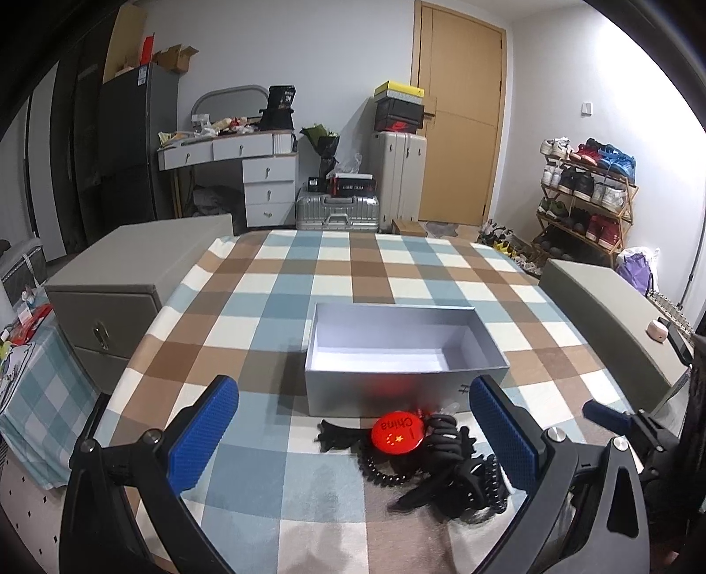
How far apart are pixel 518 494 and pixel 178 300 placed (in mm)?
494

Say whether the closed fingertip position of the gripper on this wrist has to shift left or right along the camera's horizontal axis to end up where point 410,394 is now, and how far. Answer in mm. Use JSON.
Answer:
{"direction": "right", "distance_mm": 49}

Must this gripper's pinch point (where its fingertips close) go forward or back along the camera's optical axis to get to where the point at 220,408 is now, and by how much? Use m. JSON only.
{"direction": "back", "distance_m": 0.042}

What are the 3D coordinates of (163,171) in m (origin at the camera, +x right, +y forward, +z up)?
(-1.351, 1.413, 0.925)

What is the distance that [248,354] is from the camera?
11.66 inches

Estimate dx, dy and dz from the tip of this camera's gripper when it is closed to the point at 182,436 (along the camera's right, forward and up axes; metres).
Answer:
(-0.052, -0.068, -0.006)

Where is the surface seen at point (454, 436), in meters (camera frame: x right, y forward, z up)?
(0.076, 0.178, -0.102)

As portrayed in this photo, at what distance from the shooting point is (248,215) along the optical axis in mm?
1639

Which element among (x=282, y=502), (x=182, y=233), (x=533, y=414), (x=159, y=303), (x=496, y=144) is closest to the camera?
(x=282, y=502)

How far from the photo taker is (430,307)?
0.289m

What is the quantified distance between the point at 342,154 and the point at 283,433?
210.8 centimetres

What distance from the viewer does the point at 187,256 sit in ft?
1.369

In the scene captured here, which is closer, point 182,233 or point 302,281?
point 302,281

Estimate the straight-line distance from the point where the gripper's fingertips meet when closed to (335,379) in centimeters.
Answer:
8.1

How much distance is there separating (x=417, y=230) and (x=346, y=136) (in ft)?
3.271

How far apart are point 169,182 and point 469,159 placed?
245.9cm

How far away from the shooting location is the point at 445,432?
18.0 centimetres

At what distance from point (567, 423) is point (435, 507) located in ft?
0.626

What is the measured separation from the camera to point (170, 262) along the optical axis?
386mm

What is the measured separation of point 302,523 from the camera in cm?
15.0

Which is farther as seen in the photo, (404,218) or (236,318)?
(404,218)

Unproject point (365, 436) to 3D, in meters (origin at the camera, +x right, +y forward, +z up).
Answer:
(0.010, 0.206, -0.112)

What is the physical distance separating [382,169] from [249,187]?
85.6 cm

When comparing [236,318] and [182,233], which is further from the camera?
[182,233]

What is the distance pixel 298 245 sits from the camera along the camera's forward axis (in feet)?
1.866

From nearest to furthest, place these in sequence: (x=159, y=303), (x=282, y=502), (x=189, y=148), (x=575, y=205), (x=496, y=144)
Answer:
(x=282, y=502) < (x=159, y=303) < (x=575, y=205) < (x=189, y=148) < (x=496, y=144)

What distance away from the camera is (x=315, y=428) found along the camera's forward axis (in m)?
0.225
